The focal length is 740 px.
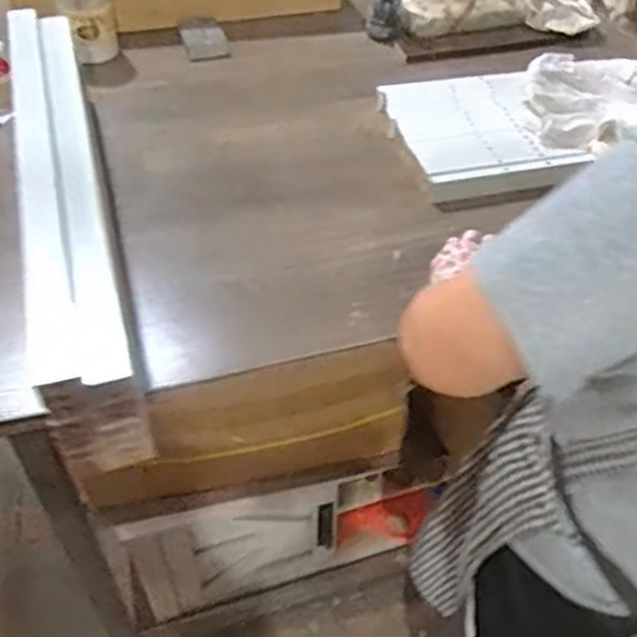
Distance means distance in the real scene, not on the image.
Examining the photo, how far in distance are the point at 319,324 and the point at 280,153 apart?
0.32 metres

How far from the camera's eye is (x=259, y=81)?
1.15 m

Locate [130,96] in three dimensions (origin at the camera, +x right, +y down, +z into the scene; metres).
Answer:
(-0.281, -0.335, 1.111)

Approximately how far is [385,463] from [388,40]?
0.72 meters

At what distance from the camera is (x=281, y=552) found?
137.5cm

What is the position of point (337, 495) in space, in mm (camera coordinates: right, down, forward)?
(36, 299, 1282)

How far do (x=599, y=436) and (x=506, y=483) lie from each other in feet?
0.58

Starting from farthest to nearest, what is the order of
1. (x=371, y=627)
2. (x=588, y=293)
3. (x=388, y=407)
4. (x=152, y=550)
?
(x=371, y=627), (x=152, y=550), (x=388, y=407), (x=588, y=293)

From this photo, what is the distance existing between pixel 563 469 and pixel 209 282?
456 mm

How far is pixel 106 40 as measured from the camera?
115.0 centimetres

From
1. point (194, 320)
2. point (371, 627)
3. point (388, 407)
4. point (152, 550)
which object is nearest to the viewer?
point (194, 320)

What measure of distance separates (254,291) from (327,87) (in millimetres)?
433

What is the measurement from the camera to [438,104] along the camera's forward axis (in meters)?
1.06

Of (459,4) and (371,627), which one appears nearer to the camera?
(459,4)

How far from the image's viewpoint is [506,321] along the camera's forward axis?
466 mm

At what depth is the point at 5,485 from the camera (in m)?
1.50

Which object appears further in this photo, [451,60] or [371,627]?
[371,627]

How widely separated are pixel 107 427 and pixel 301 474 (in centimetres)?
59.7

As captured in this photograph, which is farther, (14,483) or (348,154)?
(14,483)

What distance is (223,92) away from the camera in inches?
44.73

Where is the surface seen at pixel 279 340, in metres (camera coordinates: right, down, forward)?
(-0.040, 0.023, 0.815)

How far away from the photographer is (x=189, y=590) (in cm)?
136.1

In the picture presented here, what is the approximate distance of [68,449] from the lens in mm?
677
